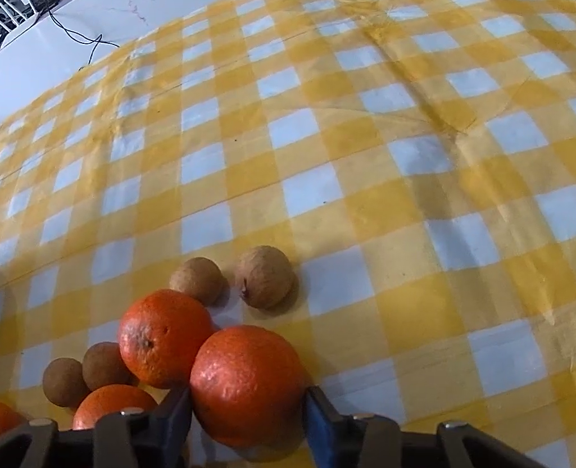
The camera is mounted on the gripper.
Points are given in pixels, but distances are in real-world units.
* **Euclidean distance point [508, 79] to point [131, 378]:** 28.4 centimetres
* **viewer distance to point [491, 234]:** 18.0 centimetres
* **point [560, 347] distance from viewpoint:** 14.2 centimetres
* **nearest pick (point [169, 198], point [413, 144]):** Point [413, 144]
